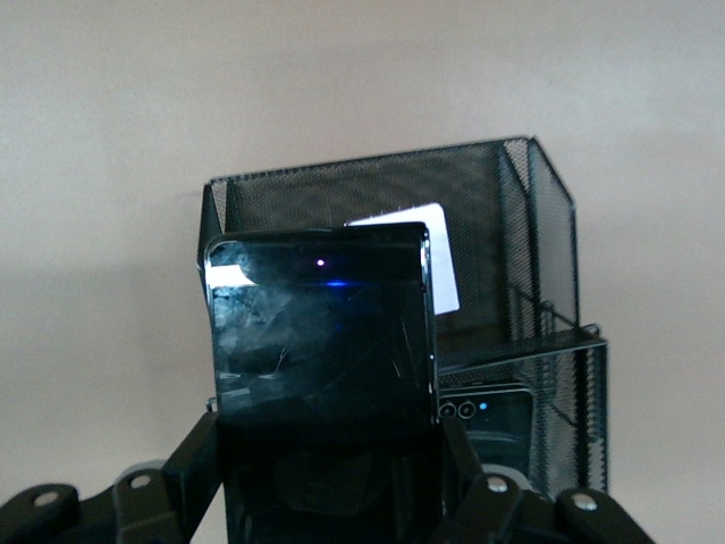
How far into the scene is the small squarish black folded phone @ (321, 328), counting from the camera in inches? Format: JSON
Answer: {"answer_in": 5.4}
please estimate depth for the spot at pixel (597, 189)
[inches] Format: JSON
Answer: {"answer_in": 16.4}
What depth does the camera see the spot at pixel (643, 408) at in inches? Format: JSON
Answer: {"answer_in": 18.6}
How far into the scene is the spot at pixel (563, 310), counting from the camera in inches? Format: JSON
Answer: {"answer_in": 12.6}
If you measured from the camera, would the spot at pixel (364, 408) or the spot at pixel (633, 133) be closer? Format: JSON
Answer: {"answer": "spot at pixel (364, 408)"}
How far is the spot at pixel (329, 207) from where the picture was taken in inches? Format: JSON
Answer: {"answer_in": 15.4}
